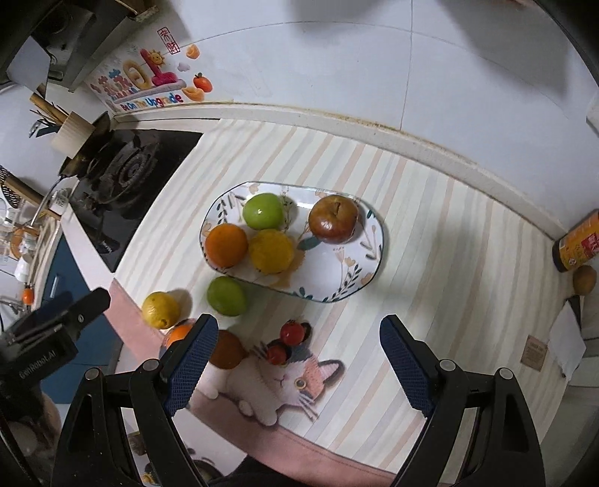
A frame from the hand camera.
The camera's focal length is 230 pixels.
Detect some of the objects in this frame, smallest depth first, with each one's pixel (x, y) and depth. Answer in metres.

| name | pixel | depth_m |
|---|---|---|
| brown round fruit | [228, 351] | 0.266 |
| red brown apple | [333, 219] | 0.275 |
| red cherry tomato | [292, 333] | 0.278 |
| red cherry tomato | [276, 354] | 0.279 |
| yellow lemon | [271, 251] | 0.282 |
| orange fruit | [179, 332] | 0.283 |
| green apple | [224, 294] | 0.286 |
| yellow lemon | [160, 309] | 0.292 |
| orange fruit | [226, 244] | 0.300 |
| green apple | [263, 211] | 0.307 |
| white floral tray | [319, 271] | 0.312 |
| red cherry tomato | [200, 81] | 0.394 |
| black gas stove | [118, 187] | 0.466 |

